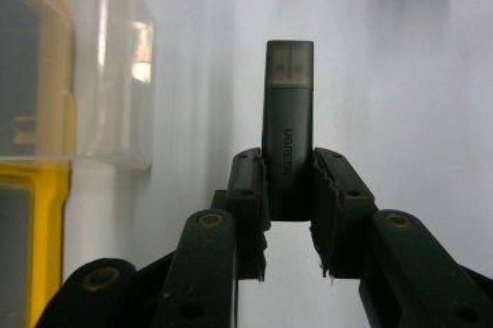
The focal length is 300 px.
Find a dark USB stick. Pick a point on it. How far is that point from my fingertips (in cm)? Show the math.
Where the fingertips would meet: at (284, 183), depth ≈ 11.4 cm
Dark USB stick: at (288, 110), depth ≈ 8.6 cm
Ahead = object depth - fingertip depth = 8.6 - 11.4 = -2.8 cm
Right of the fingertips ≈ -0.1 cm
Down from the fingertips ≈ -2.3 cm
Straight-line distance = sqrt(ahead^2 + right^2 + down^2) = sqrt((-2.8)^2 + (-0.1)^2 + (-2.3)^2) = 3.6 cm
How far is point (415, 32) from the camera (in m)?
0.234
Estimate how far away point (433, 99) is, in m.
0.229
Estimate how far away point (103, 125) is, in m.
0.236
